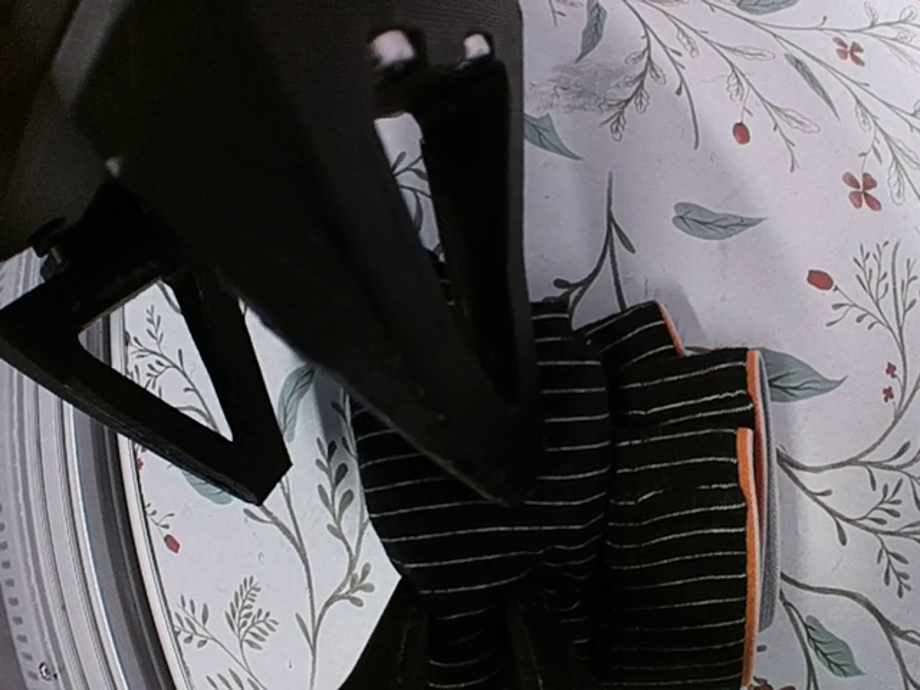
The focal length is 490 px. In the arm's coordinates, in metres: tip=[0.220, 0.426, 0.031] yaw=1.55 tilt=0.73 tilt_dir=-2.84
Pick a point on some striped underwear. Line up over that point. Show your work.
Striped underwear: pixel (640, 542)
Spot straight below the gripper: (468, 592)
Error right in the image ≈ 0.035 m
Error up in the image ≈ 0.011 m
Image right, in the arm's axes = (cos(yaw), sin(yaw)) = (cos(1.55), sin(1.55)) = (0.021, 1.000)
Image up, in the arm's axes = (-sin(yaw), cos(yaw)) = (-1.000, 0.021)
Move = error right · image right + error up · image up = 0.035 · (0.021, 1.000) + 0.011 · (-1.000, 0.021) = (-0.010, 0.035) m
Goal = tip + move = (0.220, 0.426) + (-0.010, 0.035) = (0.210, 0.461) m
Length of the move = √((-0.010)² + 0.035²) = 0.036 m
Lined up to begin with (within 0.02 m)? 0.036 ≥ 0.02, so no
